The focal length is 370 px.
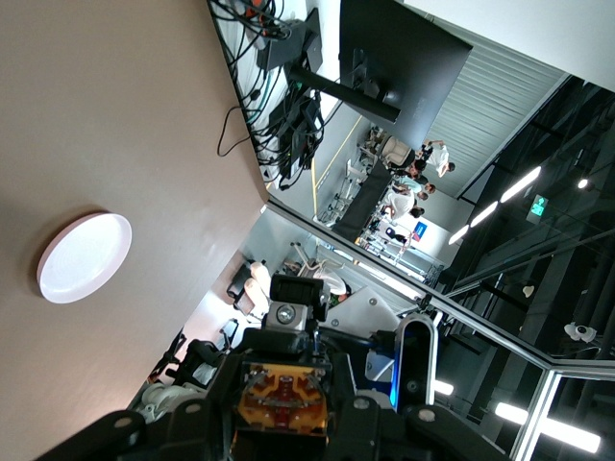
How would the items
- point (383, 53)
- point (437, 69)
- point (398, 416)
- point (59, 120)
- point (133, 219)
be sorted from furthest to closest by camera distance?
point (383, 53) > point (437, 69) > point (133, 219) > point (59, 120) > point (398, 416)

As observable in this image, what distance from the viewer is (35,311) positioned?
64.3 cm

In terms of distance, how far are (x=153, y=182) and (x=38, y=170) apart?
248mm

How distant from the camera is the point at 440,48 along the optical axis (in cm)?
77.9

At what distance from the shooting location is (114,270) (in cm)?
75.5

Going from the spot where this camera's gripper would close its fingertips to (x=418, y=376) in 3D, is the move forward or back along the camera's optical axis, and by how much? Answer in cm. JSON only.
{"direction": "forward", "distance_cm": 6.9}

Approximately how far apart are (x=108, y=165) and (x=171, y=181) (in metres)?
0.192

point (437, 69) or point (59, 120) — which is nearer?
point (59, 120)

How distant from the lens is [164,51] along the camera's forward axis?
600 mm

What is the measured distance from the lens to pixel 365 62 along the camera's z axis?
96.2 centimetres

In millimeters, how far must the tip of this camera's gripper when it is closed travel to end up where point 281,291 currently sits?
38

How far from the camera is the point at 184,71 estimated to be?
2.177 ft

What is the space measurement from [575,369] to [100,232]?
1.359m

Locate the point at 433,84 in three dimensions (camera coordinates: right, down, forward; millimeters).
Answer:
(292, -357, 877)

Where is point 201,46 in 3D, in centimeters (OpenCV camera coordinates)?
(-19.8, -34.0, 66.9)

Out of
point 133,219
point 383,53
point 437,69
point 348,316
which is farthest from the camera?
point 383,53

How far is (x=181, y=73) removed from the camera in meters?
0.659

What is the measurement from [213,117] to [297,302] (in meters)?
0.738

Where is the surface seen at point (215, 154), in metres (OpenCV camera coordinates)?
(-0.233, -0.198, 0.913)

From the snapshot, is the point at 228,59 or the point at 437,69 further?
the point at 437,69

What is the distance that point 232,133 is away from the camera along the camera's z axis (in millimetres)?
926

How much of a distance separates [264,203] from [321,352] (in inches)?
49.32

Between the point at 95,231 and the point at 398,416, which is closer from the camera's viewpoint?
the point at 398,416

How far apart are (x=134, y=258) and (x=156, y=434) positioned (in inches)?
31.56

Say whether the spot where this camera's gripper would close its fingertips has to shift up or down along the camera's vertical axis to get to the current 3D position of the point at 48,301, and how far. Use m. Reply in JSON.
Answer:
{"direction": "down", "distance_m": 0.057}

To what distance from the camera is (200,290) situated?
1.311 metres

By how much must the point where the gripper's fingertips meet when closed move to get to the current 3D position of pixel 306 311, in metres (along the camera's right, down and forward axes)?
(0.008, -0.028, 0.001)
